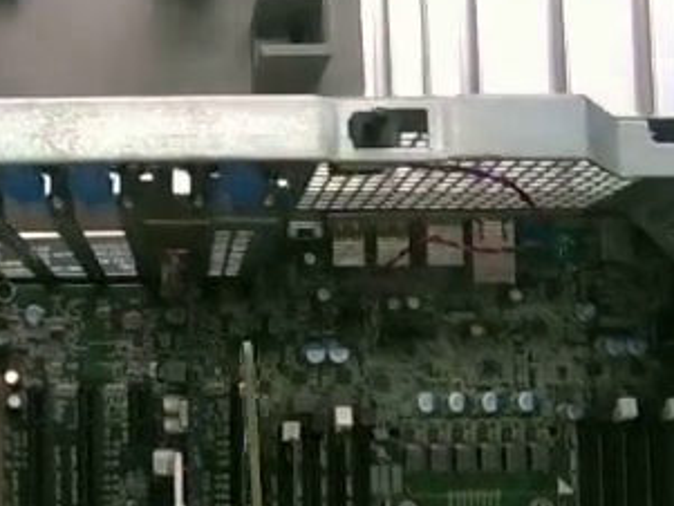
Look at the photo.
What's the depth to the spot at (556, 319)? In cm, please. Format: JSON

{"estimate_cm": 38.6}

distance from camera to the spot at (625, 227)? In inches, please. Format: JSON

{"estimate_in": 15.0}

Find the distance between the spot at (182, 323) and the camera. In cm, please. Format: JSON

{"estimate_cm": 36.0}

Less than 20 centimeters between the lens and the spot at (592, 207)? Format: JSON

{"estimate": false}

